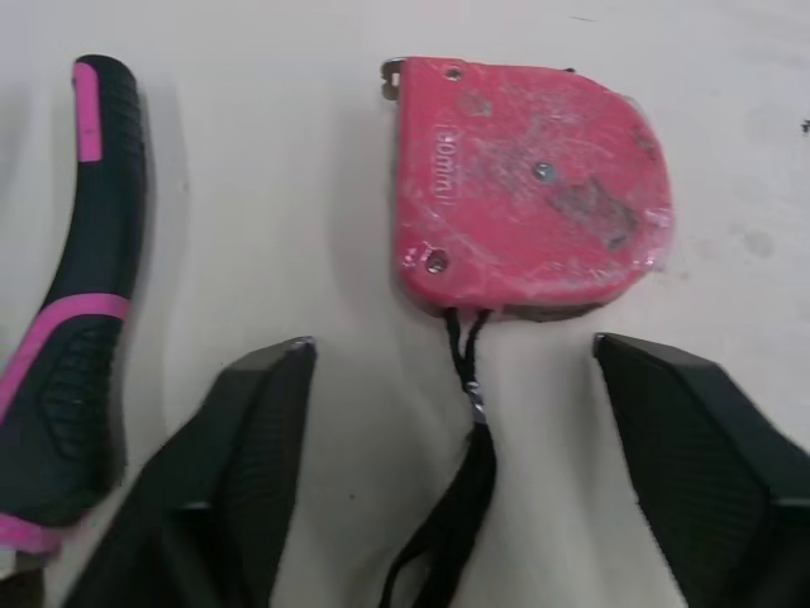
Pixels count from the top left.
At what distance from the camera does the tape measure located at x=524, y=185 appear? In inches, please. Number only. 4.1
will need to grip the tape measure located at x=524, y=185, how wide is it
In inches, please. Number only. 2.4
